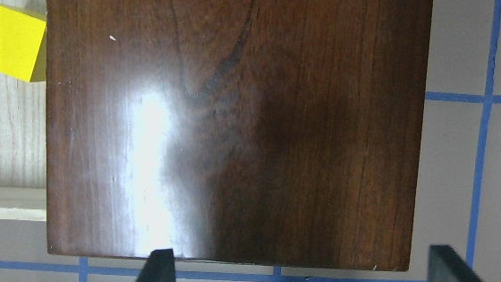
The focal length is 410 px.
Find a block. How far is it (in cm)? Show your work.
Position in the image: (12, 41)
Edge pixels: (12, 8), (12, 77)
Size in the image = 77 - 8 = 69 px
Physical size ≈ 5.3 cm
Depth = focal length * physical size / size in the image = 410 * 5.3 / 69 = 31.5 cm
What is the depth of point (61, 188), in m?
0.29
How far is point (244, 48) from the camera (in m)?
0.28
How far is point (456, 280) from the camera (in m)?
0.12
